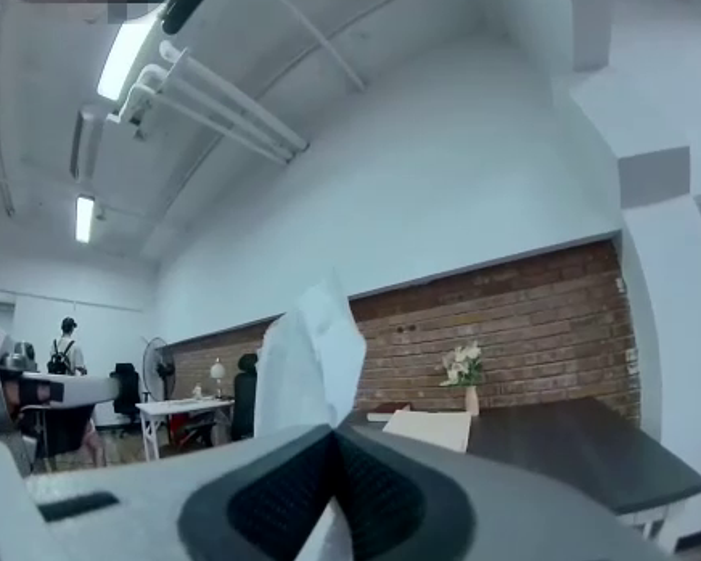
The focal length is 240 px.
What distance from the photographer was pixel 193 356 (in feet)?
8.706

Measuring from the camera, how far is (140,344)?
3.301 m

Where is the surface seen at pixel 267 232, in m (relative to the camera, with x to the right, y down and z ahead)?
(-0.698, -0.418, 1.989)

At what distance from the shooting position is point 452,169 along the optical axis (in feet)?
3.963

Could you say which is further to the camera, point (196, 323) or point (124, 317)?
point (124, 317)

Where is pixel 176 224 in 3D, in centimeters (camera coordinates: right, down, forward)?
(-253.3, -88.1, 307.1)

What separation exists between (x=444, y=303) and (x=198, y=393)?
230.0 centimetres

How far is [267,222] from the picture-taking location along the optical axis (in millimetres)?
2014

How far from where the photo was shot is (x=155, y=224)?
2878 millimetres

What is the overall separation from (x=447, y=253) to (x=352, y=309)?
2.241ft

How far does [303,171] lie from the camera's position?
6.212ft

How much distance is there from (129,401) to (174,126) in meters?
4.029

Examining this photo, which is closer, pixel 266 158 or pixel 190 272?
pixel 266 158

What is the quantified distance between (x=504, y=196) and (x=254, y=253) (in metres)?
1.864

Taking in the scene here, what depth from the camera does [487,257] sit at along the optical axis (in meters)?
1.028

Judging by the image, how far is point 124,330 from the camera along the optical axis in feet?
10.232

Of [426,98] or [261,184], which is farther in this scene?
[261,184]

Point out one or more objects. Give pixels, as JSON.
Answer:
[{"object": "white sheet", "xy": [314, 354]}]
